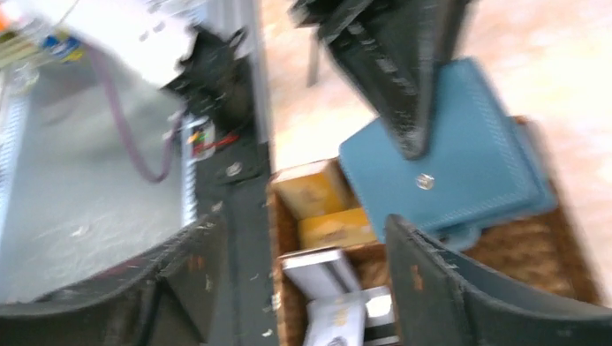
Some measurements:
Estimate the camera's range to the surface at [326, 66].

About 53.7 cm from the camera.

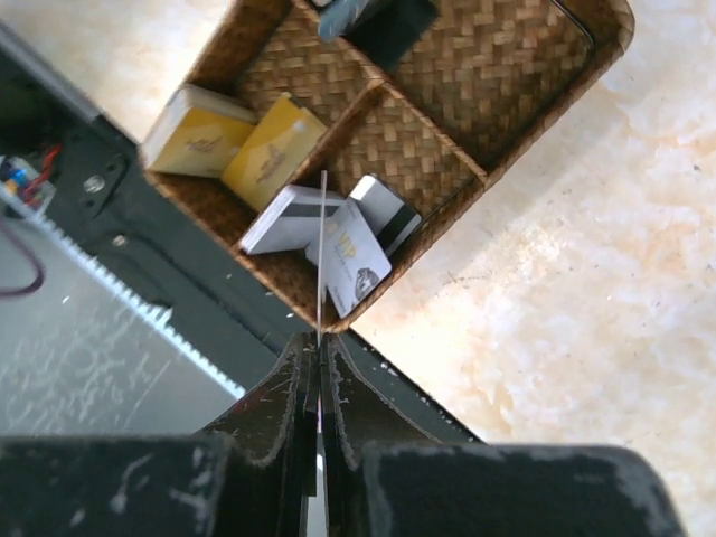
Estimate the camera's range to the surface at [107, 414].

About 48.8 cm from the camera.

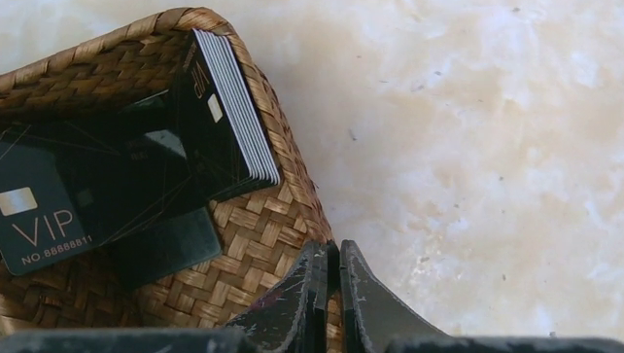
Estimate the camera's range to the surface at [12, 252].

About 15.0 cm from the camera.

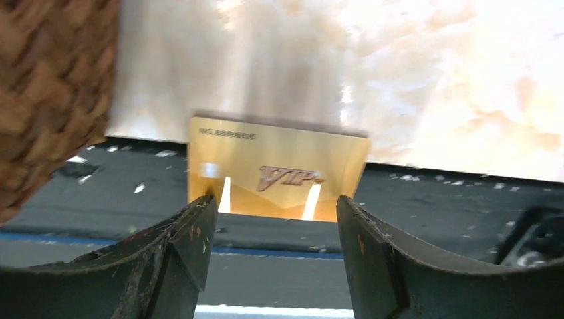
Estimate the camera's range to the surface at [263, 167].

About 14.2 cm from the camera.

